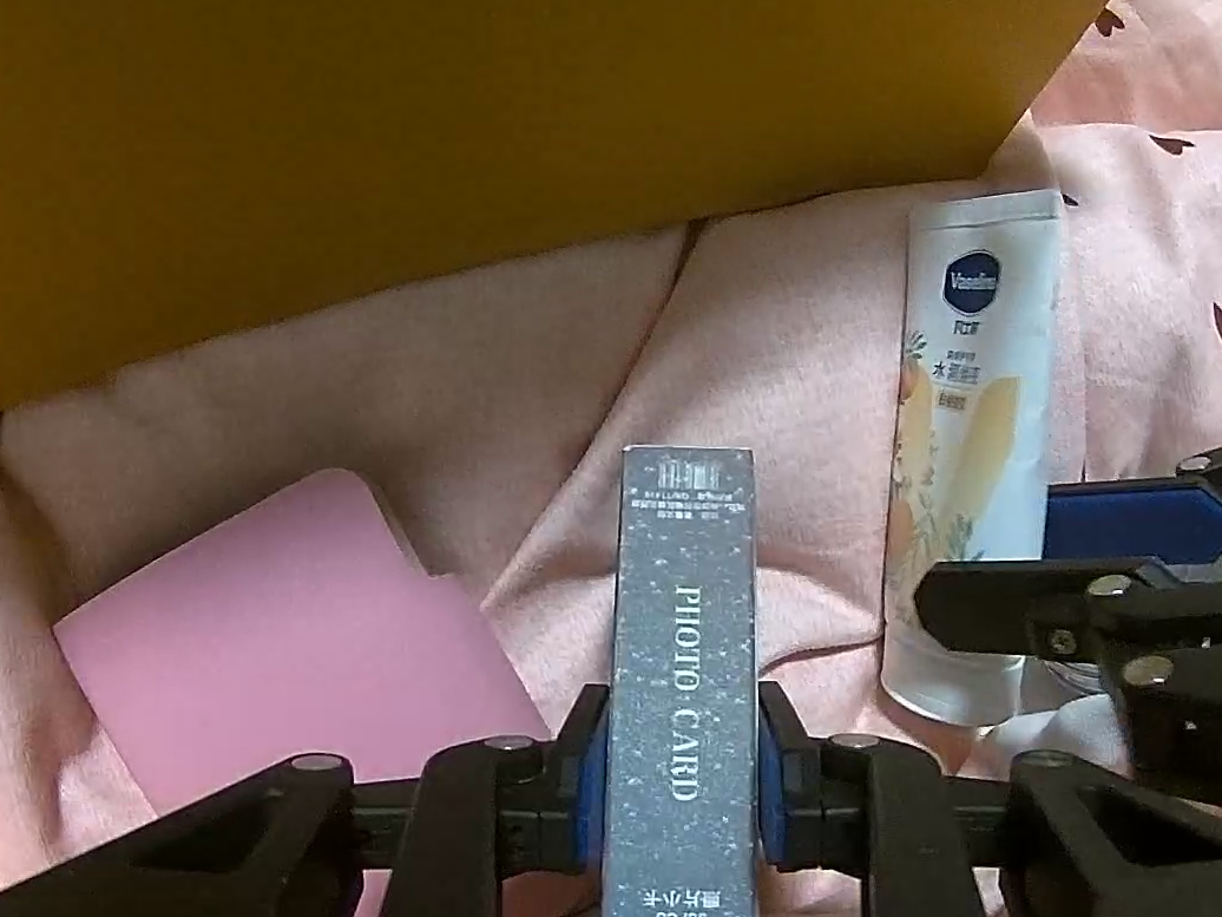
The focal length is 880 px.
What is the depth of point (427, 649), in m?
0.168
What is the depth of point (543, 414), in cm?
18.8
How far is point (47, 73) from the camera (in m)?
0.082
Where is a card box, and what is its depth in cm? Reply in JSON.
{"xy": [683, 699], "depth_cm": 13.2}
